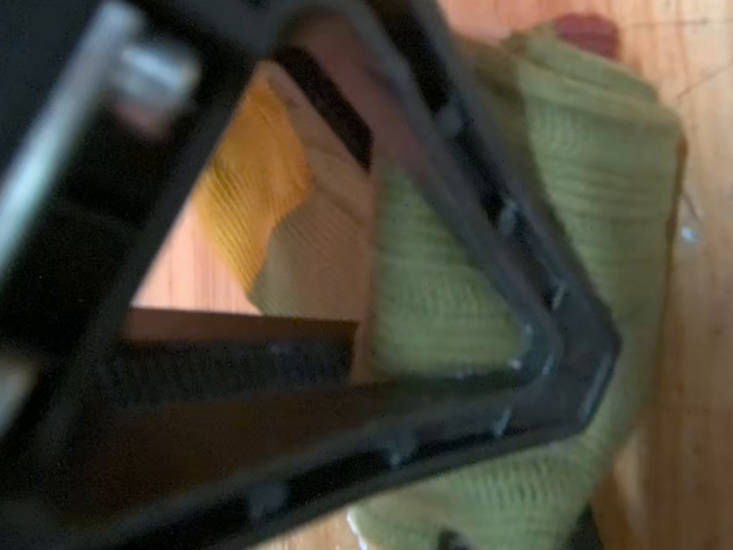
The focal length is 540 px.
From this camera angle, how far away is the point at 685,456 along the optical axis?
8.4 cm

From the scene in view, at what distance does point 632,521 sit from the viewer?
0.09 meters

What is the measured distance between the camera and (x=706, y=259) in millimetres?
76

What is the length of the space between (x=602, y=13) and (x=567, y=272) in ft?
0.17

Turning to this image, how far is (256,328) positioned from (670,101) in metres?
0.07

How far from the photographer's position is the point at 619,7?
85 mm

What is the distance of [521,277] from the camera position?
2.62 inches

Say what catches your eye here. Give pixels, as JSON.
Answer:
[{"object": "olive green sock", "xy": [571, 165]}]

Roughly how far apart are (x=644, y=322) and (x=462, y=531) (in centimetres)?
3.9

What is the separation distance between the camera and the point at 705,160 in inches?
2.93

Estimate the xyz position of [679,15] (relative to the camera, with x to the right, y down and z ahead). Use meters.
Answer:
(0.050, -0.039, 0.075)

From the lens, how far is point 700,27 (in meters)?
0.07

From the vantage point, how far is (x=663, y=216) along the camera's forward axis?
0.08 meters

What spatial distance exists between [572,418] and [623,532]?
34 millimetres

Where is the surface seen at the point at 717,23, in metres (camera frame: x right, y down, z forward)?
(0.053, -0.036, 0.070)
